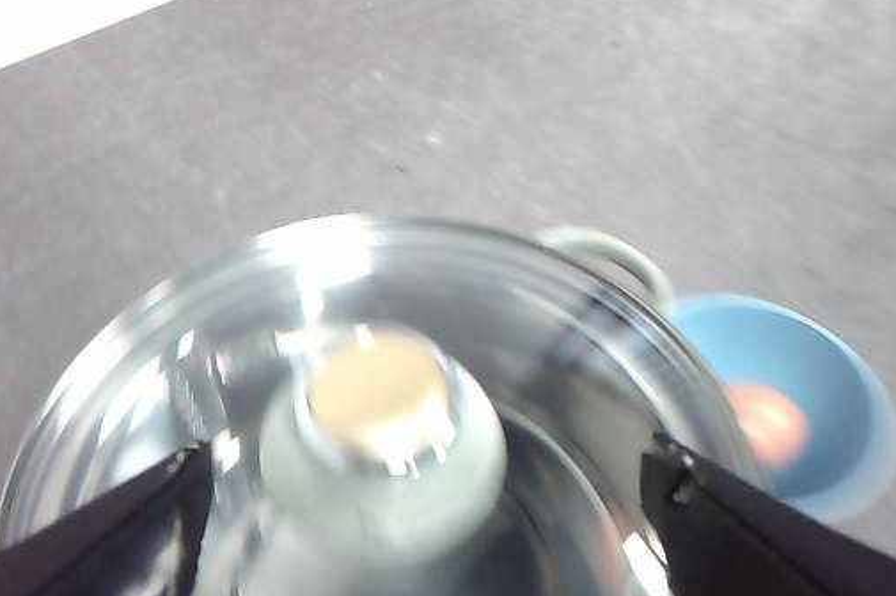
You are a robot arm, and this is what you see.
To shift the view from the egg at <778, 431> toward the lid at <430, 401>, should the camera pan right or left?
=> left
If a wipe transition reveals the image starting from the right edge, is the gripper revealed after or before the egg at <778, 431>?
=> after
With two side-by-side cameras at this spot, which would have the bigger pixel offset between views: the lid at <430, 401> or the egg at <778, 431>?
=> the lid
